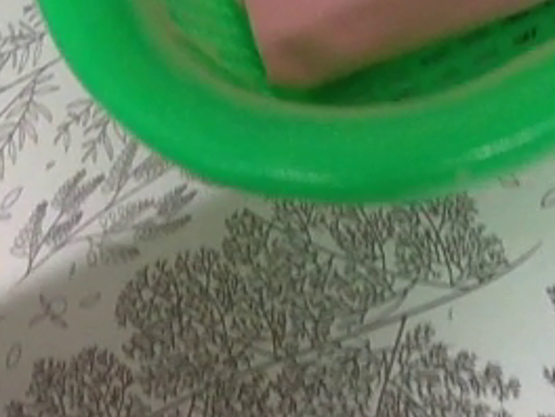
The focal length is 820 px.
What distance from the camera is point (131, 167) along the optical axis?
0.25 metres

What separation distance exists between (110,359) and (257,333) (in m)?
0.04

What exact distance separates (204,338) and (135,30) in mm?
104

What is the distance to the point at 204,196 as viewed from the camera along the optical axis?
0.798 ft

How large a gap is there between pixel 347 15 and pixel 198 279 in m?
0.08

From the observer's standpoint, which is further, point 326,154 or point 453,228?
point 453,228

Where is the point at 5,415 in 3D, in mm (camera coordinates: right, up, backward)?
(-81, -62, -235)

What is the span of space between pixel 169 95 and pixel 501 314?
116mm

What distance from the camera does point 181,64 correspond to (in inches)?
5.96

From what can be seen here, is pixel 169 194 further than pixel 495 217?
Yes

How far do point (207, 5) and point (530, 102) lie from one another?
110mm

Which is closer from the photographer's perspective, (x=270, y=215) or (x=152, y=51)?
(x=152, y=51)

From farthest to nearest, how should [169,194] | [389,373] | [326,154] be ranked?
1. [169,194]
2. [389,373]
3. [326,154]

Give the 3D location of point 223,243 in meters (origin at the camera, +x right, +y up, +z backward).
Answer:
(-0.016, -0.010, -0.238)

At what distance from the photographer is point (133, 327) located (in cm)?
23.5

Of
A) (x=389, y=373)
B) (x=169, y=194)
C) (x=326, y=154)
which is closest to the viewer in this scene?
(x=326, y=154)

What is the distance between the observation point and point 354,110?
0.465 feet

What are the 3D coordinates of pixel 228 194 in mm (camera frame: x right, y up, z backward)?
(-15, 4, -242)

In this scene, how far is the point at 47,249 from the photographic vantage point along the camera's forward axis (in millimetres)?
248

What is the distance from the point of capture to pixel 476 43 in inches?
9.25

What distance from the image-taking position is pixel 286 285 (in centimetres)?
23.1

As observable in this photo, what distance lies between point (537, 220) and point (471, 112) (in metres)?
0.10

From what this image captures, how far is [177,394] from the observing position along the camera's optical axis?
0.744 ft
